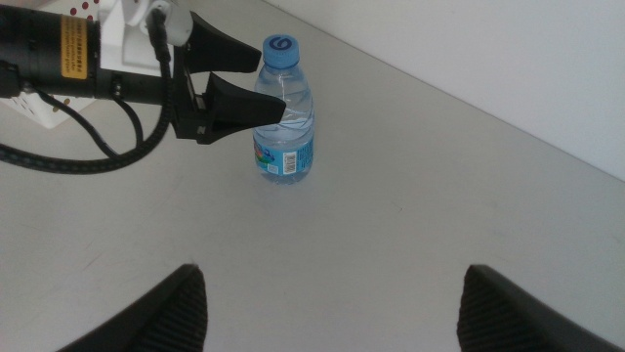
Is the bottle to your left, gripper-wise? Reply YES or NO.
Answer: YES
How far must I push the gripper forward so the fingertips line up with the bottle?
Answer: 30.6 centimetres
